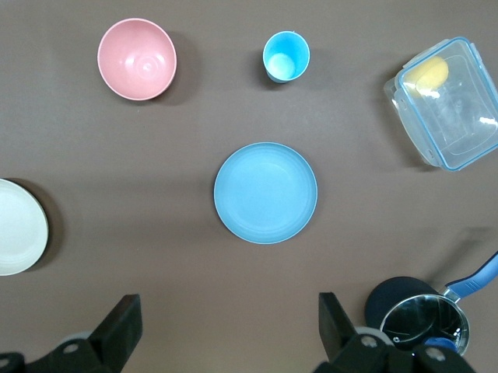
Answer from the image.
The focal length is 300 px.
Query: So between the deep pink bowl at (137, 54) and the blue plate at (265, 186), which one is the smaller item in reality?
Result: The deep pink bowl.
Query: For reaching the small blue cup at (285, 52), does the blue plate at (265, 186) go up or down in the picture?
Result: Up.
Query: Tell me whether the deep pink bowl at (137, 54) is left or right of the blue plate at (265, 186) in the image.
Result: Left.
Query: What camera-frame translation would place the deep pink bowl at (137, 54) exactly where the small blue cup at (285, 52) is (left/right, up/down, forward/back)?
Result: Right by 271mm, then up by 3mm, then back by 0mm.
